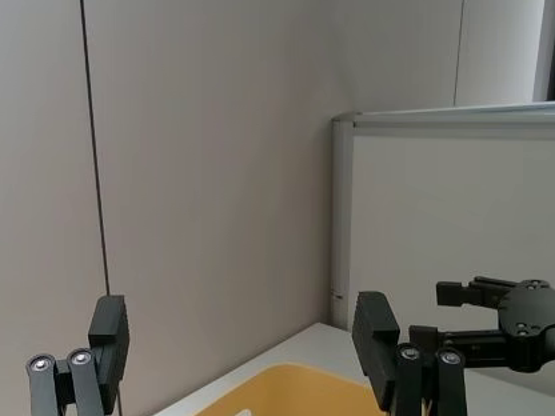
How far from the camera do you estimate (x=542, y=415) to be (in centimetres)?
71.2

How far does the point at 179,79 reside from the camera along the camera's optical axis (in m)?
0.598

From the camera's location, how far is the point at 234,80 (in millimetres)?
671

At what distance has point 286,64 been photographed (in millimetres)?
750

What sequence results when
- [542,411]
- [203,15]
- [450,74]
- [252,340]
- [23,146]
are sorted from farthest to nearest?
[450,74] → [252,340] → [542,411] → [203,15] → [23,146]

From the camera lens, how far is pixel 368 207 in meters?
0.881

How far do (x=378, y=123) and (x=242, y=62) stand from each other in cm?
26.4

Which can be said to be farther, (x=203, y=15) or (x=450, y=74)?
(x=450, y=74)

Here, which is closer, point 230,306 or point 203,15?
point 203,15

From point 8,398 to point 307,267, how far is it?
1.777 feet

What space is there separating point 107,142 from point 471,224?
1.726ft

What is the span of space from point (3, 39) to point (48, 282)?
22.8 cm

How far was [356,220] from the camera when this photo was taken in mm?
900

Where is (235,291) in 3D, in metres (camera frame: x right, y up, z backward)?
(-0.063, -0.125, -0.776)

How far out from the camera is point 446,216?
0.805m

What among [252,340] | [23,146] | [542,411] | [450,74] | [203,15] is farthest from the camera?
[450,74]

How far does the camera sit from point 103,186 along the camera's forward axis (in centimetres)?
53.7

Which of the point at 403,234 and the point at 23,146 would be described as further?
the point at 403,234

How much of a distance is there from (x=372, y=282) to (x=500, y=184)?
0.848ft

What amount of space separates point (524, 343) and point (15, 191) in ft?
1.374

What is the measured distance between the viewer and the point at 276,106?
75.2 cm

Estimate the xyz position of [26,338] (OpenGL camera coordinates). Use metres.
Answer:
(-0.248, -0.128, -0.488)

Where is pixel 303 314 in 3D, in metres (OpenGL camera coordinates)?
(0.045, -0.189, -0.931)
